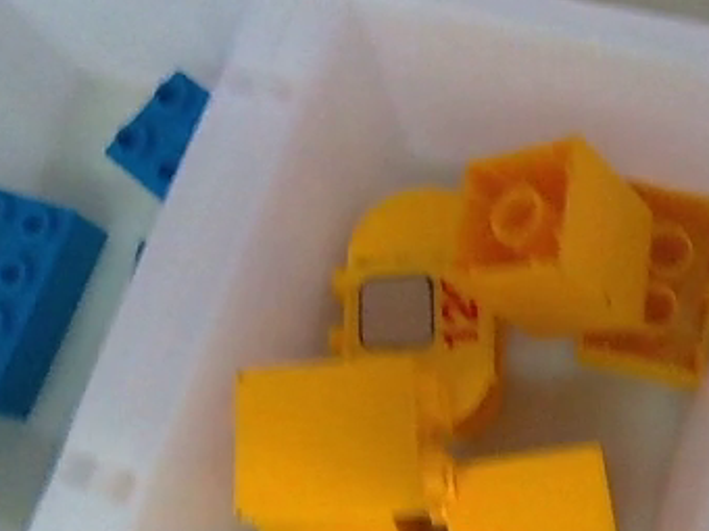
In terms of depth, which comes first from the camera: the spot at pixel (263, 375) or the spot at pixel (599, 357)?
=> The spot at pixel (263, 375).
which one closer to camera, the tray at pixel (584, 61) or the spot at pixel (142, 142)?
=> The tray at pixel (584, 61).
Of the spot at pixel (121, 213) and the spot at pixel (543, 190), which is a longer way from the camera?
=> The spot at pixel (121, 213).
